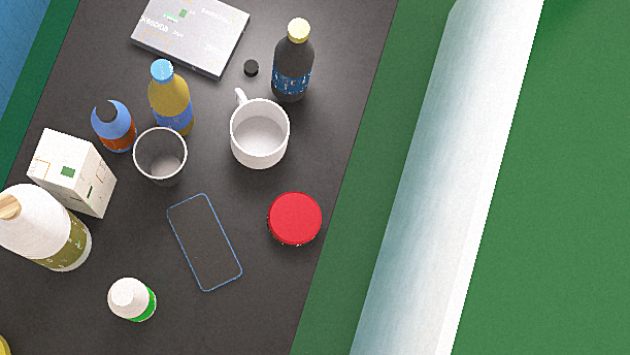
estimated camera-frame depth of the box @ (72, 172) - 102.4 centimetres
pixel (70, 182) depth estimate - 102.1 centimetres
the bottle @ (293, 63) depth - 115.5 centimetres
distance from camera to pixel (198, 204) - 124.7 centimetres
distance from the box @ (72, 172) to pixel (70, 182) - 1.3 centimetres
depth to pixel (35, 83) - 202.2 centimetres
